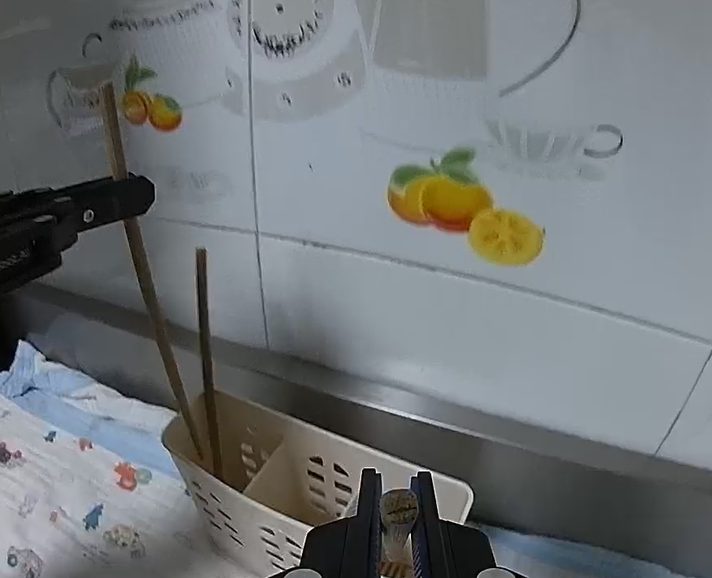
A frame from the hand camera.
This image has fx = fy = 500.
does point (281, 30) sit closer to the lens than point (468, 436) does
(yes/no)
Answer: Yes
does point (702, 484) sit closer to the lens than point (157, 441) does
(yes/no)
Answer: Yes
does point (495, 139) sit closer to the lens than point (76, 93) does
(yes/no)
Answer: Yes
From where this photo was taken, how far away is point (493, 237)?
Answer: 0.300 metres
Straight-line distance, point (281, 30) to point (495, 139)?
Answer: 0.148 metres
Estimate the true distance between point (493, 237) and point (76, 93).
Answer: 0.365 metres
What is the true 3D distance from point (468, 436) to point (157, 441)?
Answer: 0.312 metres
